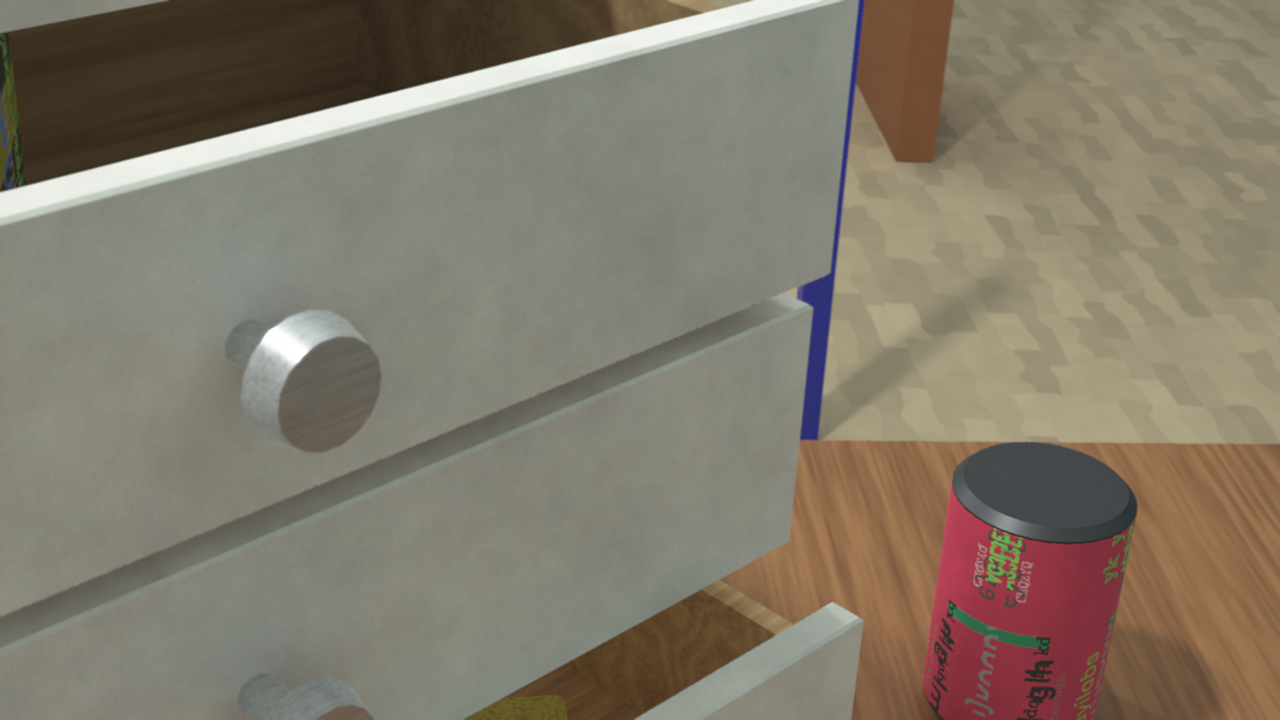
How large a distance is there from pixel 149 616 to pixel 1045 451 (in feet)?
1.532

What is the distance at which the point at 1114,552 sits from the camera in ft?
2.347

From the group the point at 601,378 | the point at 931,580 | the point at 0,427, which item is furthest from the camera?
the point at 931,580

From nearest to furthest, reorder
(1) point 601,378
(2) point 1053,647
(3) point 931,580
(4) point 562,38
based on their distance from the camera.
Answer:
(1) point 601,378
(4) point 562,38
(2) point 1053,647
(3) point 931,580

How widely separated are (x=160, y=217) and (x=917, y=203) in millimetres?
2728

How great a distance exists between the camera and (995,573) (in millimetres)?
719

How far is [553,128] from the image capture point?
401mm

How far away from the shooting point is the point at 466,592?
445 millimetres

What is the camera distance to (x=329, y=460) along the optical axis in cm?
39.0

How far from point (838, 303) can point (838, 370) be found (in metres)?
0.210

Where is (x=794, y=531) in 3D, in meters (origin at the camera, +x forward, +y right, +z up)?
(0.896, 0.076, -0.084)

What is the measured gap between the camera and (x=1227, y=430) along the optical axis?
2.364 m

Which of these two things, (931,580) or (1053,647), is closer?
(1053,647)

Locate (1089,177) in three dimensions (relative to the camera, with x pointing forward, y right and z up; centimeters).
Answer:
(314.0, 77.5, 31.5)

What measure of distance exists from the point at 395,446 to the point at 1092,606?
404 millimetres

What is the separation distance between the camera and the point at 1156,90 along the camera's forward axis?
3571 millimetres

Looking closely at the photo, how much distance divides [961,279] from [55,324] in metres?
2.487

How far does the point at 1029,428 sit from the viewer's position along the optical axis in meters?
2.345

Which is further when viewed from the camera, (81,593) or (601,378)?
(601,378)

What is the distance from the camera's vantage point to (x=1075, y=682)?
29.12 inches

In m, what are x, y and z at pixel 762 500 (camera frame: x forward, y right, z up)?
(0.524, 0.035, -0.040)

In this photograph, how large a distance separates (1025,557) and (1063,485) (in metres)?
0.041
